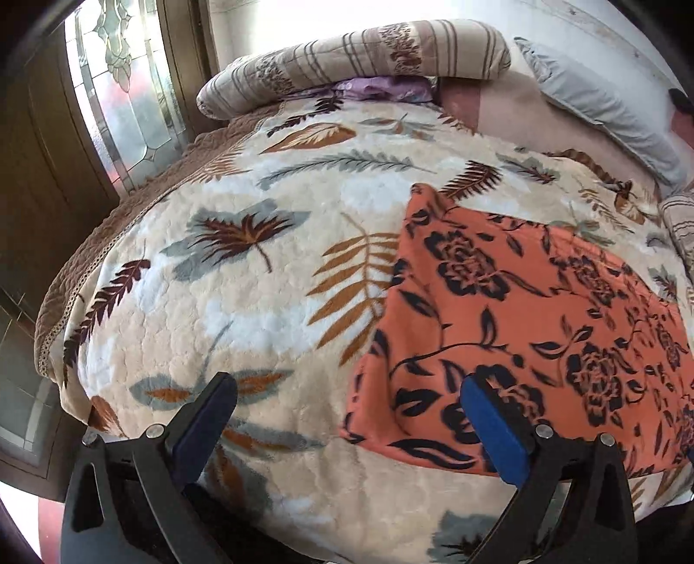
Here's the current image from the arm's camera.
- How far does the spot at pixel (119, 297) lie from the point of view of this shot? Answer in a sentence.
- Measured from the camera, the spot at pixel (119, 297) is 0.215 m away.
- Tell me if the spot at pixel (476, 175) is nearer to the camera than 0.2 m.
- no
